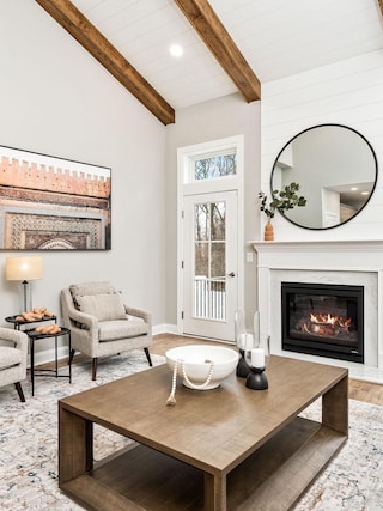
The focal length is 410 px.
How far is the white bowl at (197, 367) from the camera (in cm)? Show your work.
Opposite edges: (165, 356), (239, 356)
Actual span ≈ 37.1 cm
Span in pixels = 239 - 165 = 74 px
Distance = focal length × actual span / span in pixels = 410 × 37.1 / 74 = 205.6 cm
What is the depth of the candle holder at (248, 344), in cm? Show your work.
Opposite edges: (243, 312), (242, 378)
Actual span ≈ 35.1 cm
Span in pixels = √((243 - 242)² + (378 - 312)²) = 66 px
Distance = focal length × actual span / span in pixels = 410 × 35.1 / 66 = 218.0 cm
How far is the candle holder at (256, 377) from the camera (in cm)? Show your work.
Opposite edges: (256, 367), (256, 390)
Actual span ≈ 11.7 cm
Span in pixels = 390 - 367 = 23 px
Distance = focal length × actual span / span in pixels = 410 × 11.7 / 23 = 208.6 cm
